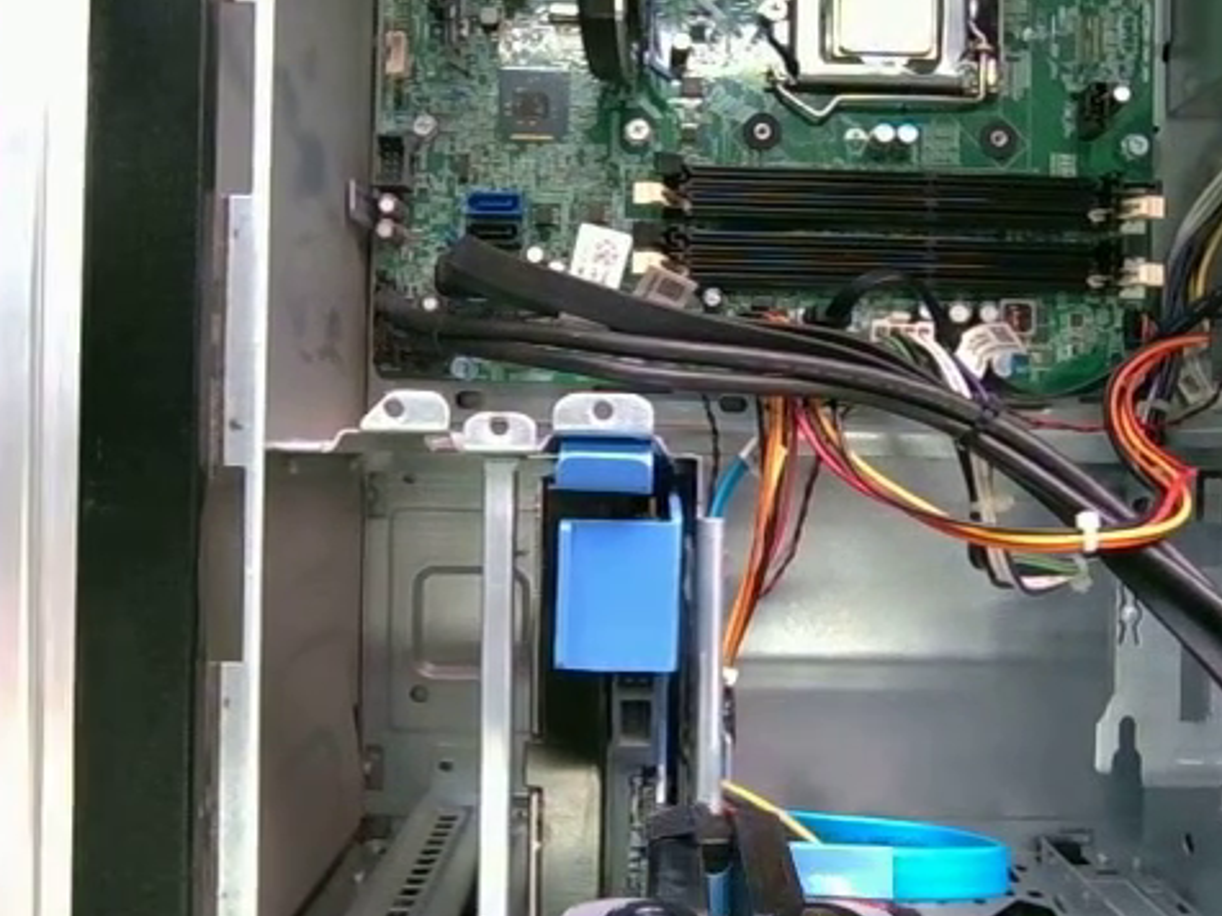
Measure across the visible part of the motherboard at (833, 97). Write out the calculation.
Real span ≈ 24.5 cm
Edges: (379, 87), (1153, 105)
Span in the image = √((1153 - 379)² + (105 - 87)²) = 774 px
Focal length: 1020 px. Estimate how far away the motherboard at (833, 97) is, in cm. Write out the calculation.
Depth = focal length · real span / span in the image = 1020 · 24.5 / 774 = 32.3 cm
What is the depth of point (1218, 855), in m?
0.28
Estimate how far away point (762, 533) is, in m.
0.26
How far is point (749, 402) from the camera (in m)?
0.33
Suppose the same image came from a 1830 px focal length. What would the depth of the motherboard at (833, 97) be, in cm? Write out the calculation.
Depth = focal length · real span / span in the image = 1830 · 24.5 / 774 = 57.9 cm
